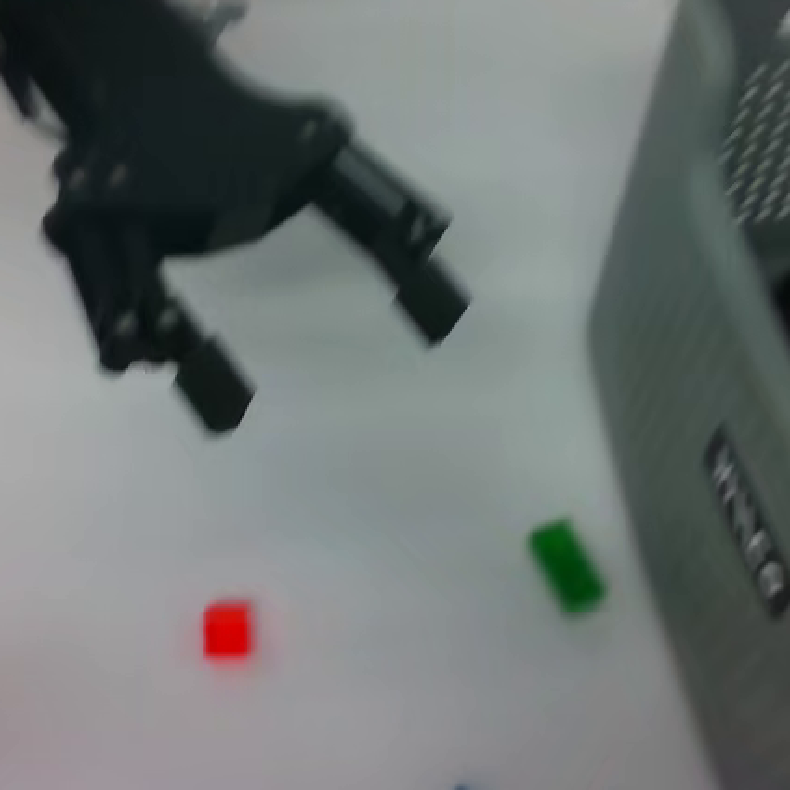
Query: Someone behind the camera has a finger on the green block located at (577, 584). Should I tell them to slide it left or right to reach the red block located at (229, 618)?
Result: left
Query: Suppose a toss meant for the green block located at (577, 584) hit the red block located at (229, 618) instead. Did it go wide to the left or right of the target, as seen by the camera?
Result: left
